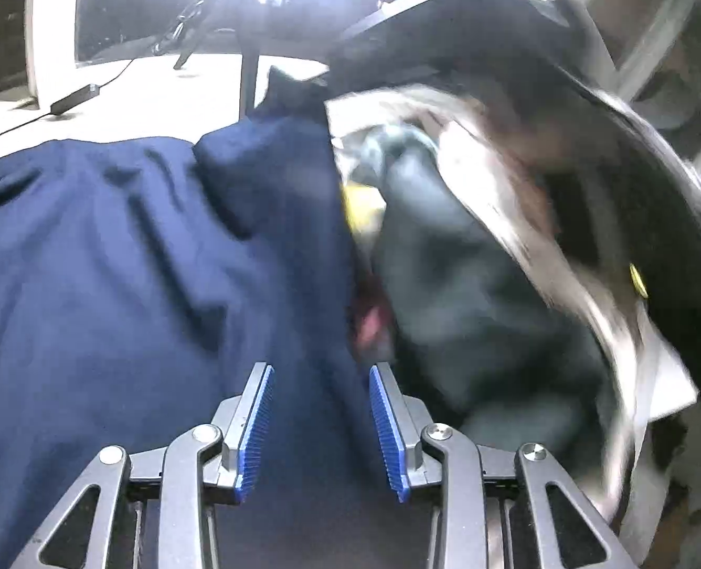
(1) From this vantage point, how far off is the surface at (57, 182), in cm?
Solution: 18.5 centimeters
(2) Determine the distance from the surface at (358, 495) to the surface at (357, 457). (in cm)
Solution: 2.7 centimeters
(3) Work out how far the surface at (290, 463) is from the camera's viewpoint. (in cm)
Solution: 16.4 centimeters
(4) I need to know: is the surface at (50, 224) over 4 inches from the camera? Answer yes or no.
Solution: yes
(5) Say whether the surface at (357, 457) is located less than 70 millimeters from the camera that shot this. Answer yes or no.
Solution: no
